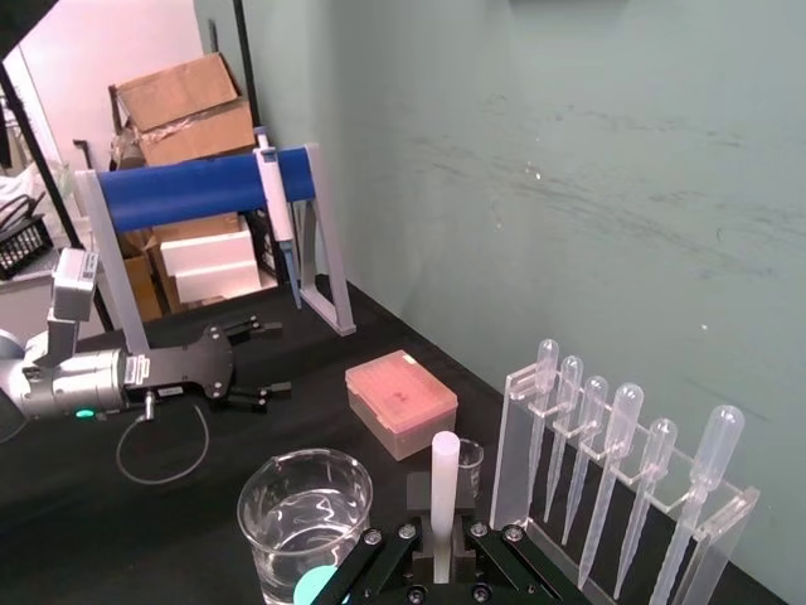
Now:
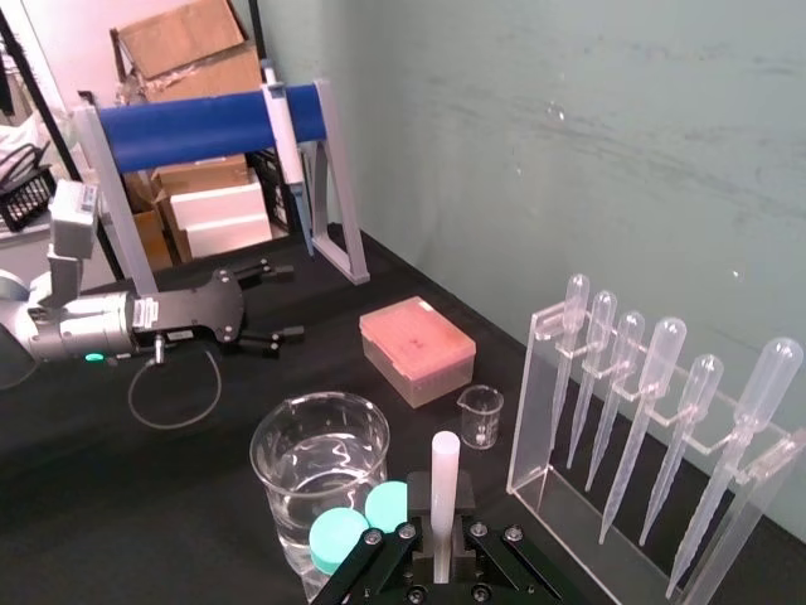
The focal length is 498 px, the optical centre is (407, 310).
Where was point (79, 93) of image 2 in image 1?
[74, 142]
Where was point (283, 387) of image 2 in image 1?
[270, 440]
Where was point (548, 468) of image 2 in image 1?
[528, 520]
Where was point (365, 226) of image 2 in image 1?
[352, 276]
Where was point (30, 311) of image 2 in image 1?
[25, 370]
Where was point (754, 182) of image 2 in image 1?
[716, 242]
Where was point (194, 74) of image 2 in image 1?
[189, 128]
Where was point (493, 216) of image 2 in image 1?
[475, 267]
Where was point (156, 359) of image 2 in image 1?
[146, 415]
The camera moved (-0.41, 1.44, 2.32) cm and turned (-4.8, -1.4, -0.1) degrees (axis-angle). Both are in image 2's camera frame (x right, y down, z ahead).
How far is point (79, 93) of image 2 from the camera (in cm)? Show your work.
In image 1: (74, 142)
Lens distortion: small
Corrected for the turn = (74, 142) rotated by (4.8, 1.4, 0.1) degrees = (81, 97)
Shift in y = 97 - 93 = 4 px, too small to triangulate
Depth: about 219.8 cm
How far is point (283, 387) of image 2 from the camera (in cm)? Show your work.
In image 1: (270, 440)
Lens distortion: small
Corrected for the turn = (270, 440) rotated by (4.8, 1.4, 0.1) degrees = (285, 395)
Shift in y = 395 - 387 = 8 px, too small to triangulate
Depth: about 55.8 cm
